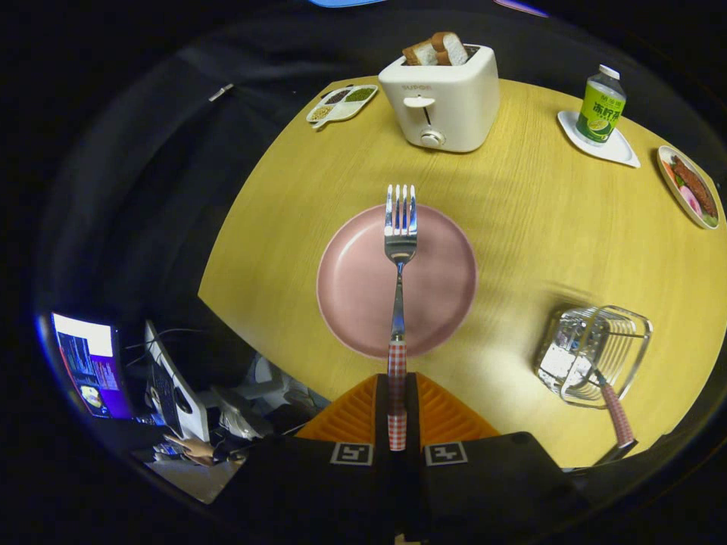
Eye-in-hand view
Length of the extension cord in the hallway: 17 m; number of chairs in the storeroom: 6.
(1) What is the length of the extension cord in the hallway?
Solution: The extension cord in the hallway is 17 m long.
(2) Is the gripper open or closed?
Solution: Closed on a fork handle
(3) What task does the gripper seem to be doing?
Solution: Moving a fork while setting the table
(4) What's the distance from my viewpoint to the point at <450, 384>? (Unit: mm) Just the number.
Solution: 252
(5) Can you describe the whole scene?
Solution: A gripper with orange fingers holds a fork over a pink plate on a yellow wood-look table. Around the plate are a white toaster with bread in it, a small divided dish, a bottle with a green label, a dish of food and a wire basket. Dark fabric surrounds the table, and computer screens are visible at the lower left.
